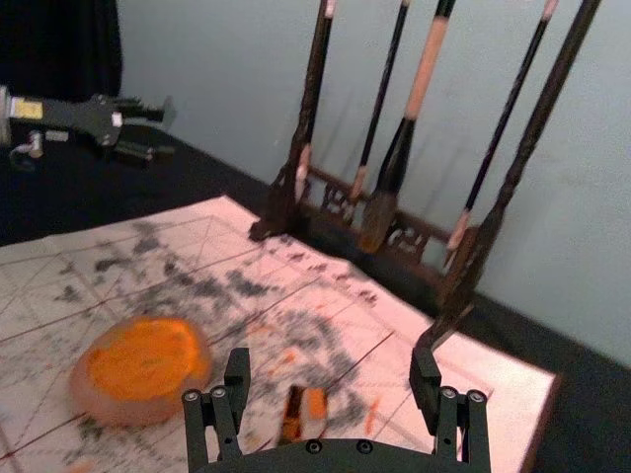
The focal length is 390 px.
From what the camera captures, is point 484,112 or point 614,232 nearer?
point 614,232

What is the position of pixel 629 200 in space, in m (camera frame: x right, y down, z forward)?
(0.308, -0.035, 0.380)

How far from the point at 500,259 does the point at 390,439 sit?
278mm

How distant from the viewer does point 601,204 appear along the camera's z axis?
15.51 inches

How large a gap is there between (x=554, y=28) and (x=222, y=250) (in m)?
0.428

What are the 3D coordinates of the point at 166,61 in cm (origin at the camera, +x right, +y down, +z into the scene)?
(-31.3, -36.7, 80.8)

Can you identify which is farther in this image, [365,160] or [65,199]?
[65,199]

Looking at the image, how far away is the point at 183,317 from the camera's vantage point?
35.7cm

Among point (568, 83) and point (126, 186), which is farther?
point (126, 186)

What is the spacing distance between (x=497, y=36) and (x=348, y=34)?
0.198 metres

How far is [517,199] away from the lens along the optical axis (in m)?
0.442

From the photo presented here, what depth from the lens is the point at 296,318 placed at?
375mm

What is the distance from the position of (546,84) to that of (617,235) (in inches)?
7.91

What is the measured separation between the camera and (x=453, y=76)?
1.514 feet

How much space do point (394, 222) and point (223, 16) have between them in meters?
0.518

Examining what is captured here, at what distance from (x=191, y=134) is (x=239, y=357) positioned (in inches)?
29.22

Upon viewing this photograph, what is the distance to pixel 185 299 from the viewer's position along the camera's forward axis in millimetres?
380

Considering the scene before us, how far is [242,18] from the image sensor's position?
64.8 cm

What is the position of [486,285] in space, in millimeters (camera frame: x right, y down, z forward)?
(213, 62, 485)

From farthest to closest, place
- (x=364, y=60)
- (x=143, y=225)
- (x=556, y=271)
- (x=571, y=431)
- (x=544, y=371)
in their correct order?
(x=364, y=60), (x=143, y=225), (x=556, y=271), (x=544, y=371), (x=571, y=431)

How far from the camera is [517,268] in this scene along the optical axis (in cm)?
45.8

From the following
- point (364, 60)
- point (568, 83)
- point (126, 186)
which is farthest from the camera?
point (126, 186)

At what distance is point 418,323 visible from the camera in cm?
41.0
